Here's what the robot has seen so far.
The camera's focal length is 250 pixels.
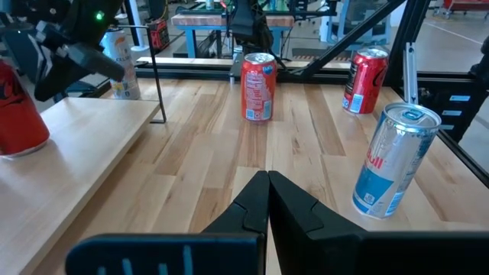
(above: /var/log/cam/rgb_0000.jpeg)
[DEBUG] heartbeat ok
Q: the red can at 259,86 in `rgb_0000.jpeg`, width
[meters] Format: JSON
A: {"result_m": 0.064}
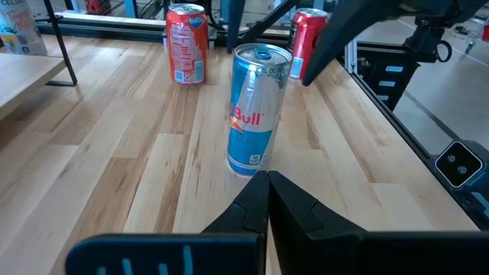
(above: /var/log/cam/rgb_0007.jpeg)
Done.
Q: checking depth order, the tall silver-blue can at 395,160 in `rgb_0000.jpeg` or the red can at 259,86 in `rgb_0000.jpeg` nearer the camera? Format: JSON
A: {"result": "tall silver-blue can"}
